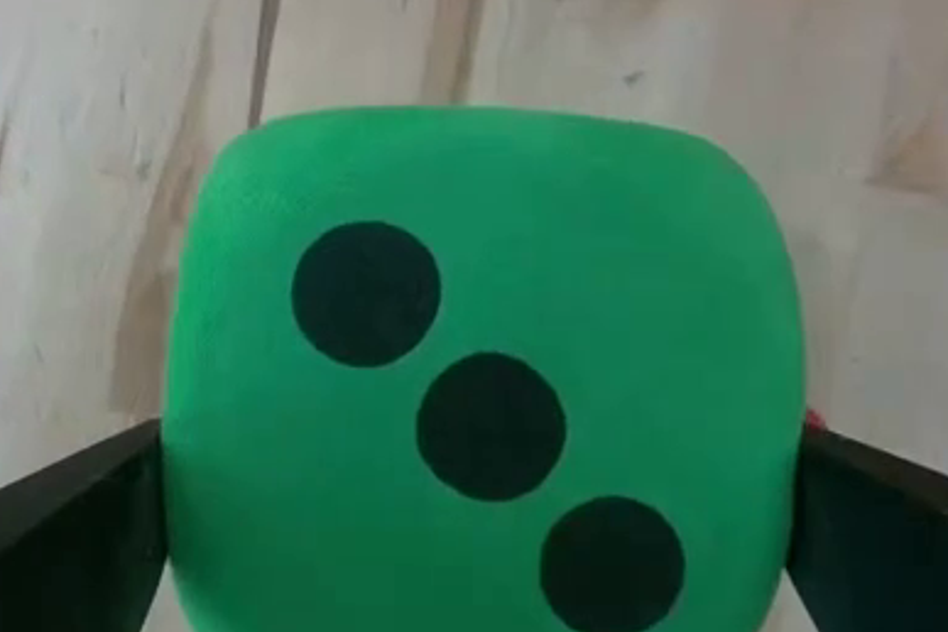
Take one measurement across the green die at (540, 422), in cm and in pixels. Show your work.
True size ≈ 7.5 cm
Endpoints: (168, 411), (797, 431)
Size in pixels = √((797 - 168)² + (431 - 411)²) = 629 px
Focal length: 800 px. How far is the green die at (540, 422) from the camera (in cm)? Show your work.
Depth = focal length × true size / size in pixels = 800 × 7.5 / 629 = 9.5 cm
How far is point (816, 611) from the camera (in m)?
0.09
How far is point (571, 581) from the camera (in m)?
0.09
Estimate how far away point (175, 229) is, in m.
0.17
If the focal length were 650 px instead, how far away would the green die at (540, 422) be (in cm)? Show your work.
Depth = focal length × true size / size in pixels = 650 × 7.5 / 629 = 7.8 cm
